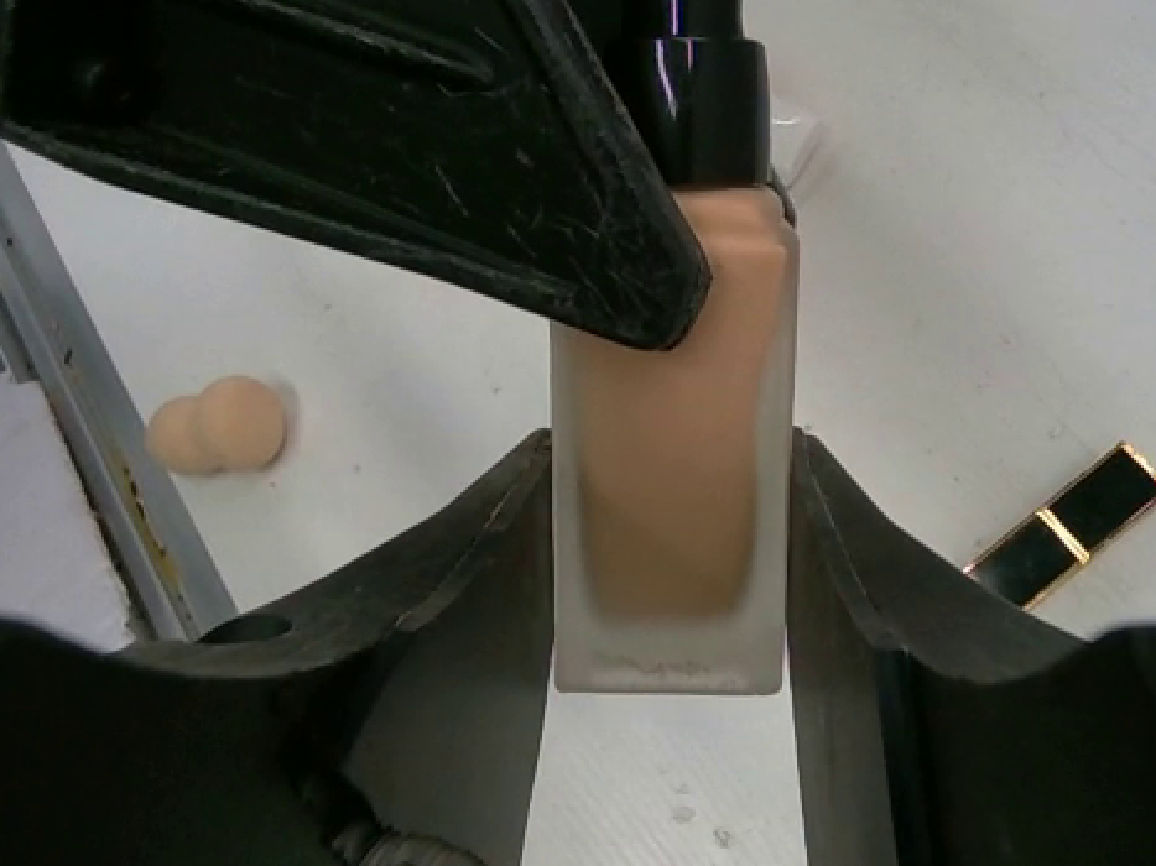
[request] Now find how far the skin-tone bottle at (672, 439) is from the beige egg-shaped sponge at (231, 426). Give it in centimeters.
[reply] About 31.4 cm.
